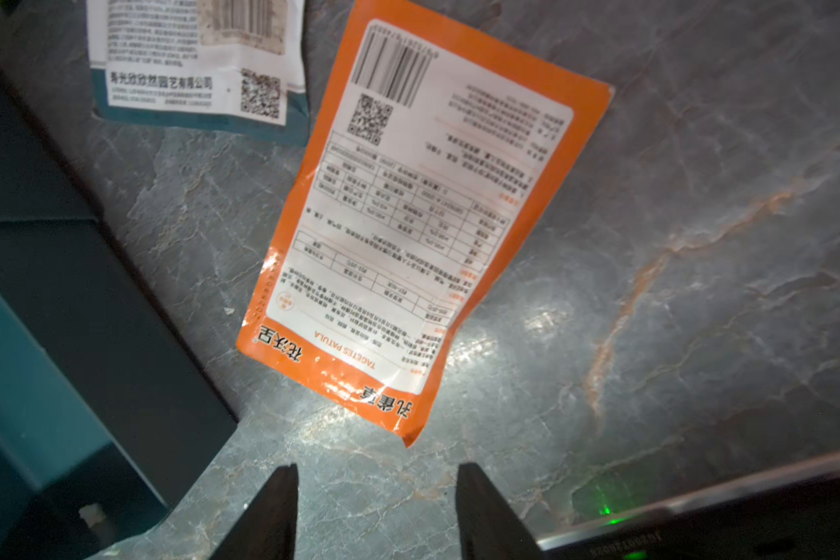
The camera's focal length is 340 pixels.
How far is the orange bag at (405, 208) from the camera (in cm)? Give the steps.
Actual span ≈ 10.8 cm
Edges: (305, 152), (507, 265)
Apparent span = √((507 − 305)² + (265 − 152)²) = 231 px
Distance = focal length × actual span / apparent span = 340 × 10.8 / 231 = 15.9 cm
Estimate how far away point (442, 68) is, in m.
0.144
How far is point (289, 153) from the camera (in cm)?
16.5
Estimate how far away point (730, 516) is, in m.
0.175
